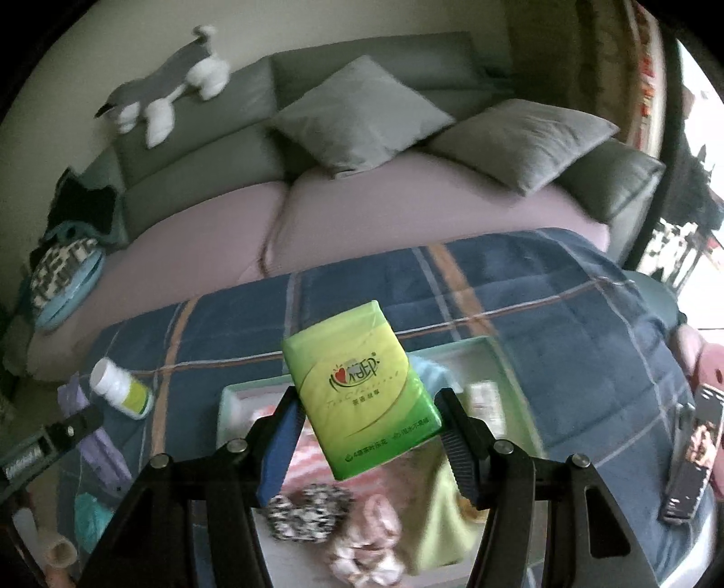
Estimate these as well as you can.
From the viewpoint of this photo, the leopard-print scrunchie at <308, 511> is 0.18 m away.
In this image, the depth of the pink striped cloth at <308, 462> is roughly 0.21 m.
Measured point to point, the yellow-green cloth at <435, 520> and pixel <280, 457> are 0.17 m apart.
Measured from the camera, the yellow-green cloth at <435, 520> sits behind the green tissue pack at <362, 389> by 0.07 m.
